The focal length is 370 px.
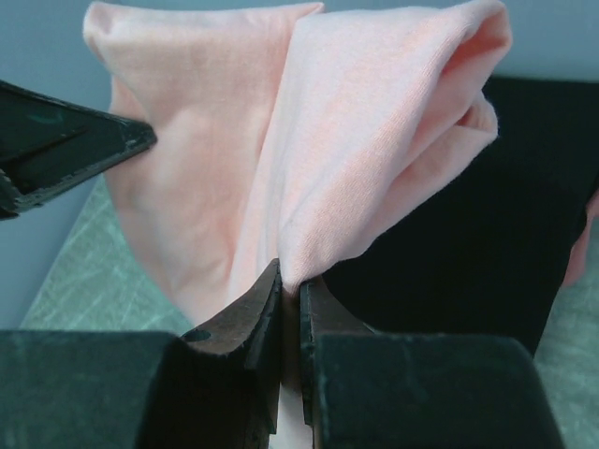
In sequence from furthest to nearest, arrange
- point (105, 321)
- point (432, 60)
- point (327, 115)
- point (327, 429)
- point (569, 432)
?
point (105, 321) > point (569, 432) > point (327, 115) > point (432, 60) > point (327, 429)

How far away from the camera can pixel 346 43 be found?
0.13 metres

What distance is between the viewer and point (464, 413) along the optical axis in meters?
0.03

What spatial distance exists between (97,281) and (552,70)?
1.935 feet

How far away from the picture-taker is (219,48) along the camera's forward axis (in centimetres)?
18.6

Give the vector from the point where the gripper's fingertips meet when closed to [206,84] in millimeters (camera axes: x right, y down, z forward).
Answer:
(-49, -93, 49)

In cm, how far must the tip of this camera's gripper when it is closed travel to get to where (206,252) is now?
9.8

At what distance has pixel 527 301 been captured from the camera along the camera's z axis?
240 millimetres

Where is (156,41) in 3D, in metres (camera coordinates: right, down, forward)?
(-0.078, -0.094, 0.189)

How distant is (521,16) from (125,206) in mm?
281

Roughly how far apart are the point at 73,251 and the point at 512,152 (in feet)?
2.01

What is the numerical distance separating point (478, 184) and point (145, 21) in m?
0.23

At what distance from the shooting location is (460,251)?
0.857 feet

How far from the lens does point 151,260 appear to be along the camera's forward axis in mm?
241

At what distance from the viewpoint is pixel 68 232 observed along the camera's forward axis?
629 mm

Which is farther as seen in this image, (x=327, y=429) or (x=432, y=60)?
(x=432, y=60)

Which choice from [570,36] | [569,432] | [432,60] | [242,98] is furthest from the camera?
[569,432]

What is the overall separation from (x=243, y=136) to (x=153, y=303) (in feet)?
1.16

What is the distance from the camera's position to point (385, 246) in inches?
11.25

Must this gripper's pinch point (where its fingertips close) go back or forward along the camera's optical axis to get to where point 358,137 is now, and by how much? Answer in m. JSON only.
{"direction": "back", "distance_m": 0.033}

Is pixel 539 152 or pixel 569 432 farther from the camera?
pixel 569 432

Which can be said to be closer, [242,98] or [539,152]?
[242,98]

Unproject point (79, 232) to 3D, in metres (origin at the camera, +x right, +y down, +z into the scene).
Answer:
(-0.365, 0.015, 0.584)

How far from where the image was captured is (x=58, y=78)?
1.767 ft

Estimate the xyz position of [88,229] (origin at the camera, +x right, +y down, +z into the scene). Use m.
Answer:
(-0.344, 0.011, 0.575)

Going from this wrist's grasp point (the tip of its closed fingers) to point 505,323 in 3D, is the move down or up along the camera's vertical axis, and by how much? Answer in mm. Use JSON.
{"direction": "down", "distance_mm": 49}

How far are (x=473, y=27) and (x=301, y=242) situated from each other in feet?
0.27
